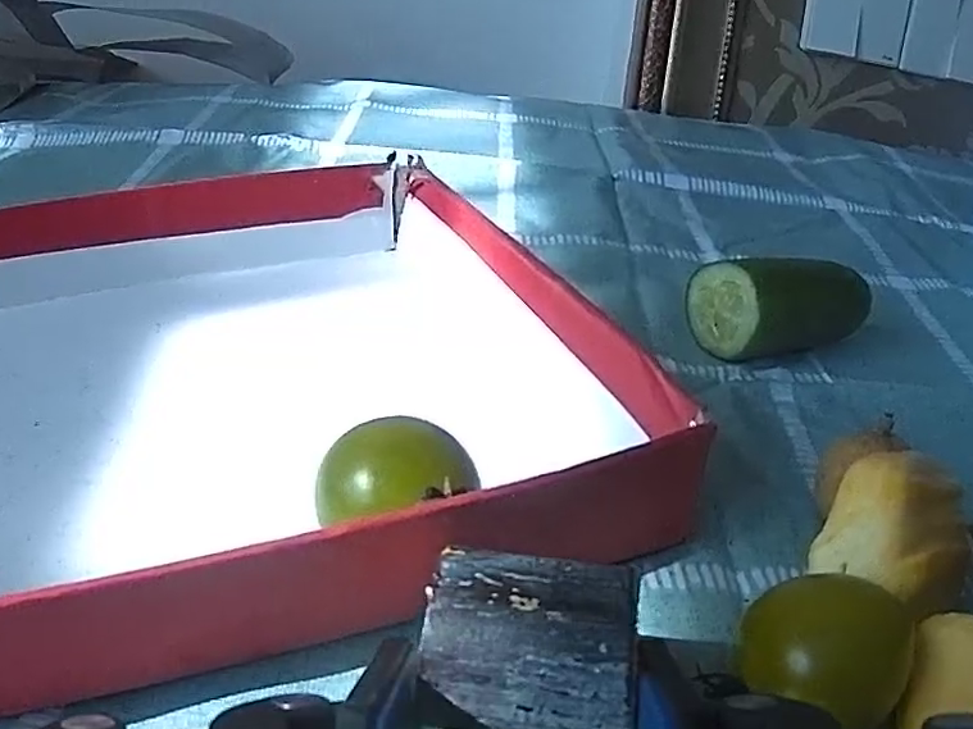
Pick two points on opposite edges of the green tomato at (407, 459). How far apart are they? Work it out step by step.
Real span ≈ 3.2 cm
Edge pixels: (315, 481), (462, 447)
Apparent span = √((462 − 315)² + (481 − 447)²) = 151 px
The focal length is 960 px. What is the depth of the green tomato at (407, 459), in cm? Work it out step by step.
Depth = focal length × real span ÷ apparent span = 960 × 3.2 ÷ 151 = 20.3 cm
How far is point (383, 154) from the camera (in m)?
0.479
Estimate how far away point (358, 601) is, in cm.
18.2
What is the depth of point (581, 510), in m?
0.201
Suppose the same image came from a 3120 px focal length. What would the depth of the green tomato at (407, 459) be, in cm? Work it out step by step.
Depth = focal length × real span ÷ apparent span = 3120 × 3.2 ÷ 151 = 66.1 cm
